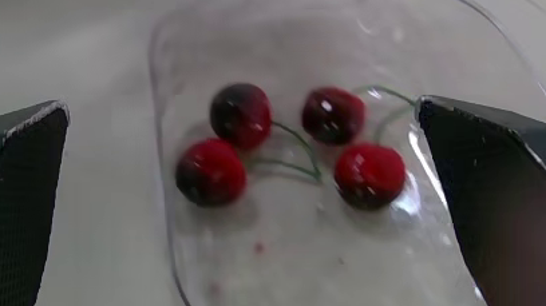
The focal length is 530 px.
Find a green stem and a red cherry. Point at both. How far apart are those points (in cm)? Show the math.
Green stem: at (371, 87), depth ≈ 28.3 cm
Red cherry: at (371, 170), depth ≈ 22.9 cm
Difference across the image ≈ 3.9 cm
Depth difference = 28.3 − 22.9 = 5.4 cm
Straight-line distance = √(difference across the image² + depth difference²) = √(3.9² + 5.4²) = 6.7 cm
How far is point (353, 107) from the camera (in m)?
0.250
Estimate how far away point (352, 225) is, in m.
0.237
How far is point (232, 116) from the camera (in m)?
0.246
